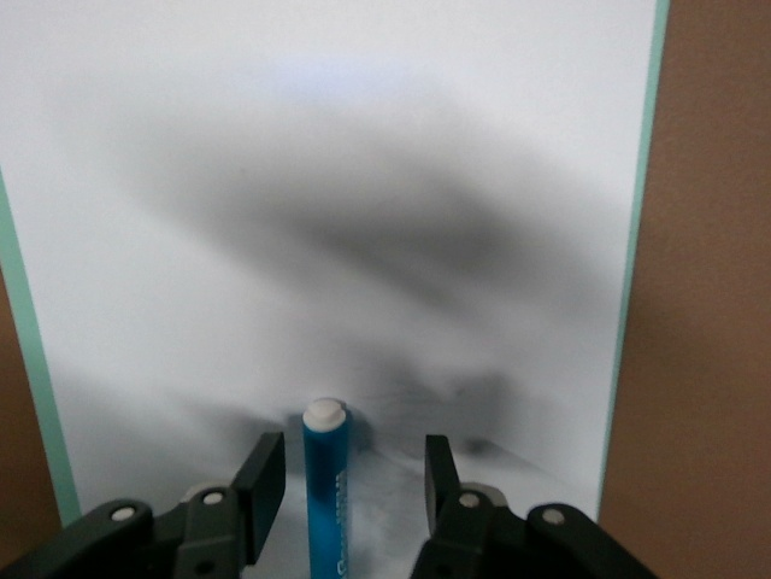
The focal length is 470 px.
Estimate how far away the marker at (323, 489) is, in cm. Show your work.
Physical span: about 1.5 cm
Edges: (306, 489), (346, 489)
Apparent span = 346 - 306 = 40 px
Depth = focal length * physical span / apparent span = 470 * 1.5 / 40 = 17.6 cm
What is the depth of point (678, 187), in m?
0.147
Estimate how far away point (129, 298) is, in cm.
16.9
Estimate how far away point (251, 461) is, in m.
0.136
